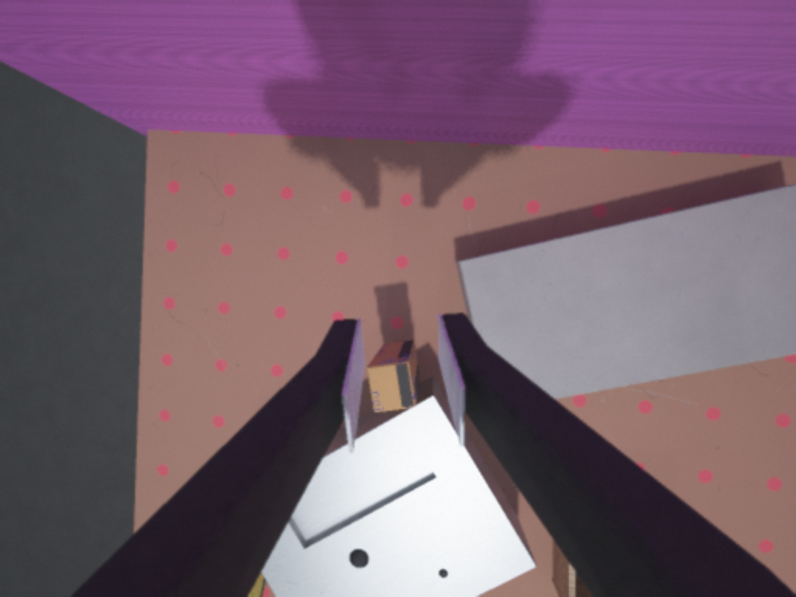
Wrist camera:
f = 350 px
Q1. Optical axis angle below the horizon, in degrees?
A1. About 84°

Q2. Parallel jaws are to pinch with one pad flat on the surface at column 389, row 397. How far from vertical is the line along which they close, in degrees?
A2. About 0°

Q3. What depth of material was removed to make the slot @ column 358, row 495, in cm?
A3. About 0.5 cm

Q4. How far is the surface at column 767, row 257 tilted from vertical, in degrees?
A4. About 90°

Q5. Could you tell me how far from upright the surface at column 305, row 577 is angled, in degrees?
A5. About 90°

